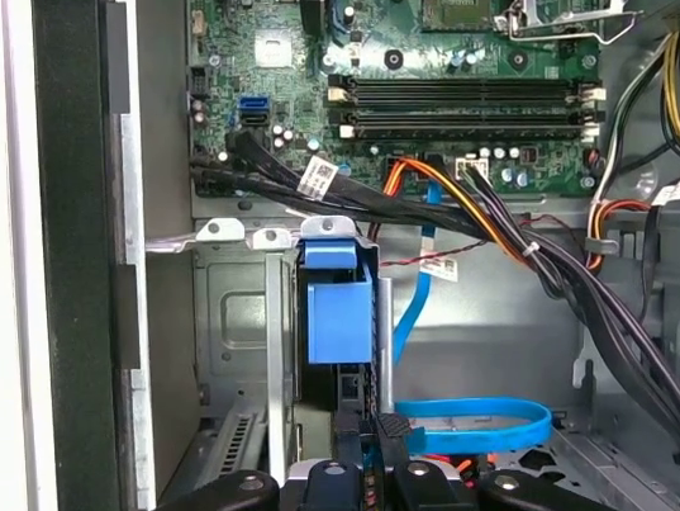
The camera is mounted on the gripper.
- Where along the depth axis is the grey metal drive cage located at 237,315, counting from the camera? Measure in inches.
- 12.5 in
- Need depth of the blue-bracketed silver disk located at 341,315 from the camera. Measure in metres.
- 0.164 m
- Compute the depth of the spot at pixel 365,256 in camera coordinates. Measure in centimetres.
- 17.1 cm
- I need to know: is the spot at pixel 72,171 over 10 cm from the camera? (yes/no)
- yes
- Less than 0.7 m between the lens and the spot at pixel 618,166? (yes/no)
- yes
